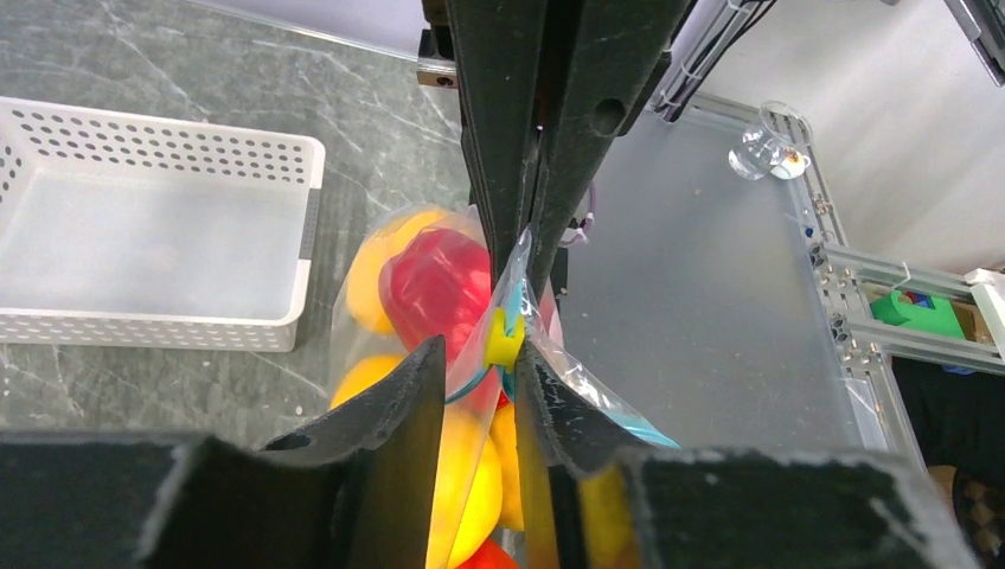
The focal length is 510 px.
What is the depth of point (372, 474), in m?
0.067
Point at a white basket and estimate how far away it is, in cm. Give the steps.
Location: (166, 149)
Opposite edges: (155, 348), (163, 119)
Size in pixels = sqrt((163 - 155)^2 + (348 - 119)^2) = 229 px
True size ≈ 21.7 cm
Distance = focal length * true size / size in pixels = 510 * 21.7 / 229 = 48.3 cm
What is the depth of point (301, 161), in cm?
53.3
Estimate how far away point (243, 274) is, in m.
0.510
